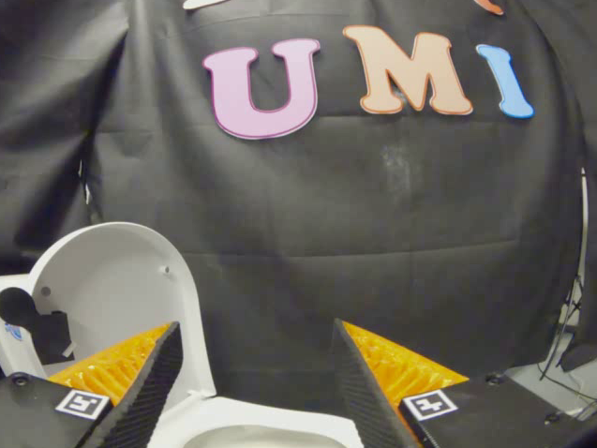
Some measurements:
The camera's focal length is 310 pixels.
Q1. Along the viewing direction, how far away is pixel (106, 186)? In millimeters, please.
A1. 718

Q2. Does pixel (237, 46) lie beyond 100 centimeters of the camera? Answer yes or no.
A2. no

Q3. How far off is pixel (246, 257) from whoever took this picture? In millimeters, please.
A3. 692

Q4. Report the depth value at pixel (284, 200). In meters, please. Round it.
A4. 0.70

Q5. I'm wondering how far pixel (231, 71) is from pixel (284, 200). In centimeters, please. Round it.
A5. 46

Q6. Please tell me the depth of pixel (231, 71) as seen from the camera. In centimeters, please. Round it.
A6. 75

